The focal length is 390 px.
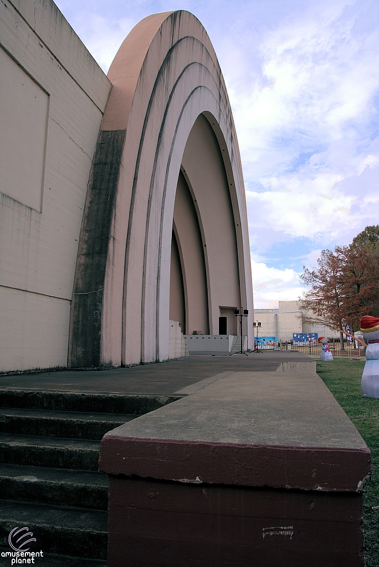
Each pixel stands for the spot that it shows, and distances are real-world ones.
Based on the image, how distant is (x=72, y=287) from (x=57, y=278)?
1.58 feet

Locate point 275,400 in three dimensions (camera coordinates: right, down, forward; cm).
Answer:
(64, 86, 289)

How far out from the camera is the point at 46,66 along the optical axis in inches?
268

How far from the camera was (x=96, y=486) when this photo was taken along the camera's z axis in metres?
2.42

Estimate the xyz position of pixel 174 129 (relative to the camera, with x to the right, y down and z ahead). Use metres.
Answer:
(-0.46, -4.64, 11.80)

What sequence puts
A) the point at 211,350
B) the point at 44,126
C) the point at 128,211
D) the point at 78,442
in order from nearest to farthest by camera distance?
the point at 78,442 → the point at 44,126 → the point at 128,211 → the point at 211,350

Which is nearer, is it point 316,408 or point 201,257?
point 316,408

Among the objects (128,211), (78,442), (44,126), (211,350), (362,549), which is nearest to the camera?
(362,549)

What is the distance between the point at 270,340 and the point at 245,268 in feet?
88.7

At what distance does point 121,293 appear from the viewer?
26.6ft

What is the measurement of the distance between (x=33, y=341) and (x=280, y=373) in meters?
3.99

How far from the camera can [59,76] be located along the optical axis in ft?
23.4

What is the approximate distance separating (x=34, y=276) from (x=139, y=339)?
3165 mm

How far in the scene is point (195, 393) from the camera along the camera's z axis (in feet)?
11.3

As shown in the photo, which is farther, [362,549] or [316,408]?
[316,408]

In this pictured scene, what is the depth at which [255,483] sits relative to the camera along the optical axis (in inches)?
65.5

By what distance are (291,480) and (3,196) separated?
5675mm

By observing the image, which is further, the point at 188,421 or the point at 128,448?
the point at 188,421

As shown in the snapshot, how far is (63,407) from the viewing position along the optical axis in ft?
11.6

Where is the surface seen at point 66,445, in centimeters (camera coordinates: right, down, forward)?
(-91, 119, 288)

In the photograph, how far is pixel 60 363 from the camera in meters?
7.12

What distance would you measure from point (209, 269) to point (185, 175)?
6.83m

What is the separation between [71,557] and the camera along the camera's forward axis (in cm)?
211
